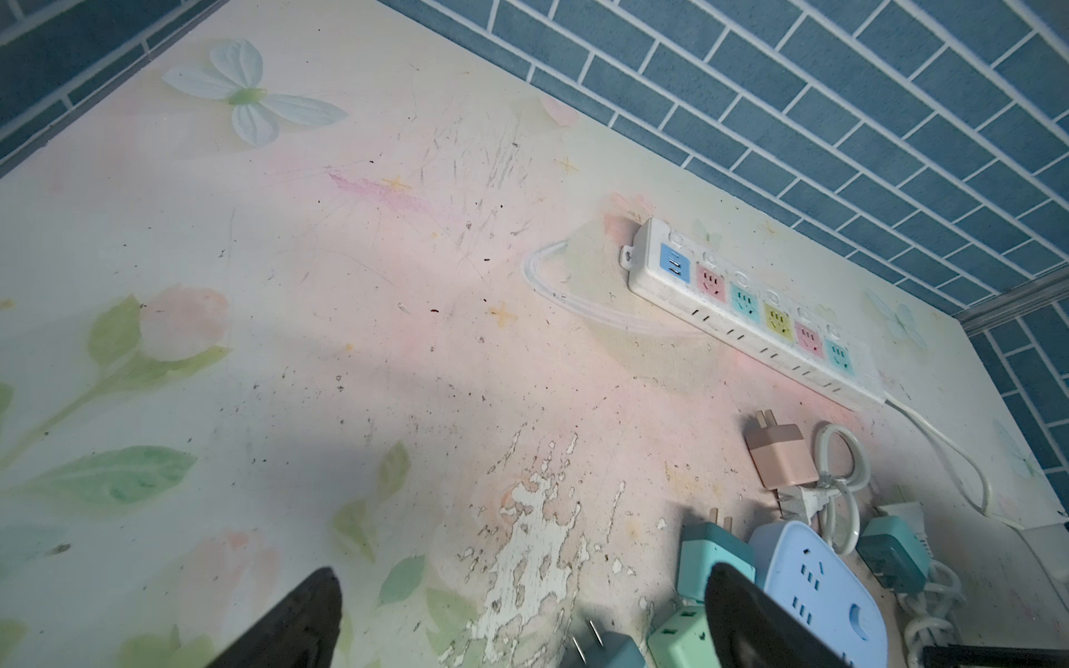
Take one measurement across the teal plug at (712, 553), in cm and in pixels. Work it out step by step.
True size ≈ 4.7 cm
Endpoints: (678, 567), (742, 541)
Size in the image = √((742 - 678)² + (567 - 541)²) = 69 px
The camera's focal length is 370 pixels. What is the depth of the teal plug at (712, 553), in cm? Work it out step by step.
Distance = focal length · true size / size in the image = 370 · 4.7 / 69 = 25.2 cm
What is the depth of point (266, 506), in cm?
18.5
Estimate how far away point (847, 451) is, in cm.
37.6
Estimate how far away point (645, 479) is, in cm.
27.2
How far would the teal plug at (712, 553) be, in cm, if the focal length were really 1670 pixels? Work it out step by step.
Distance = focal length · true size / size in the image = 1670 · 4.7 / 69 = 113.8 cm
